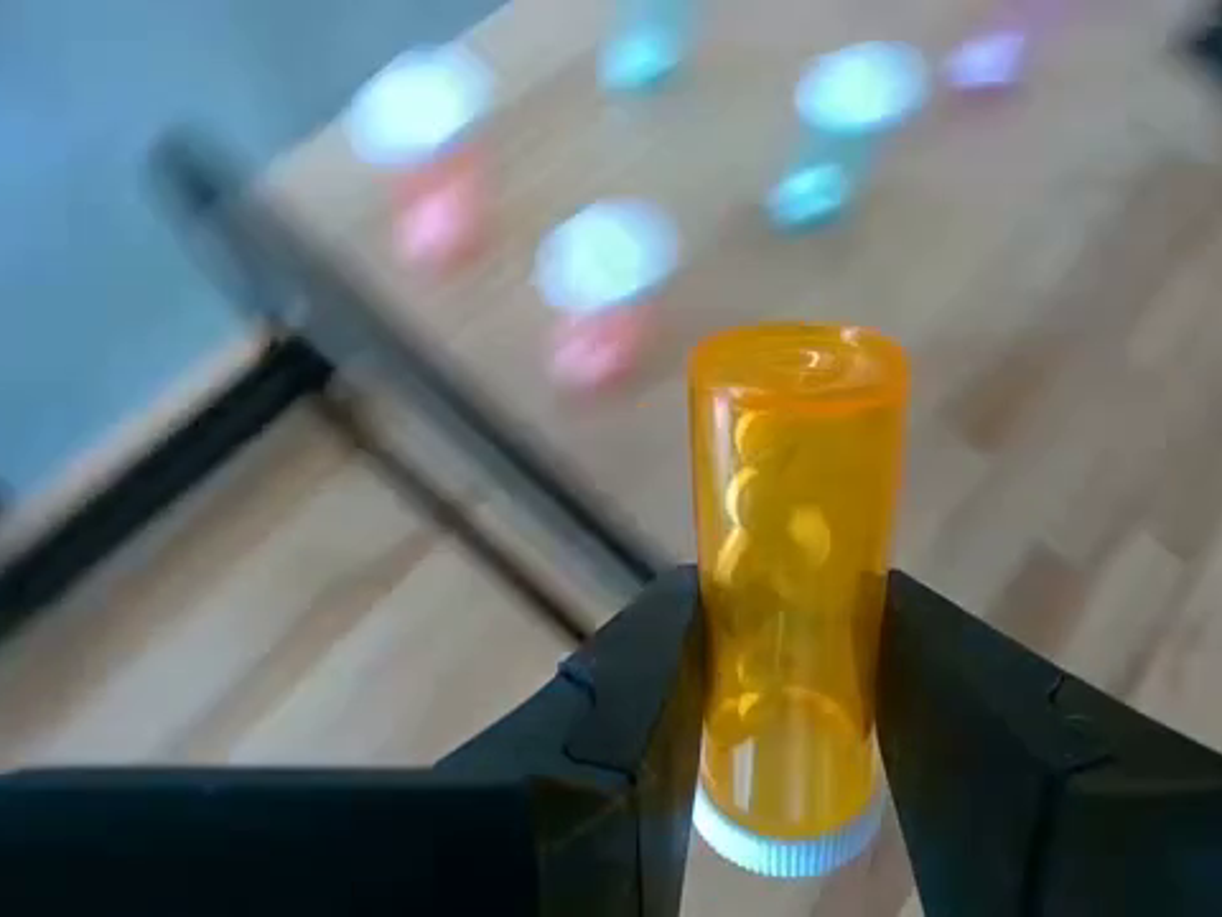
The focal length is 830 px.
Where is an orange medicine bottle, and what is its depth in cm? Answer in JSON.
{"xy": [795, 533], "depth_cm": 8.6}
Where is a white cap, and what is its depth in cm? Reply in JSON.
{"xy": [787, 857], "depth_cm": 9.7}
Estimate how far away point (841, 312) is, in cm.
28.1
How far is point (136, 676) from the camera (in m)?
0.33
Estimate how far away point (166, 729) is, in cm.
33.1
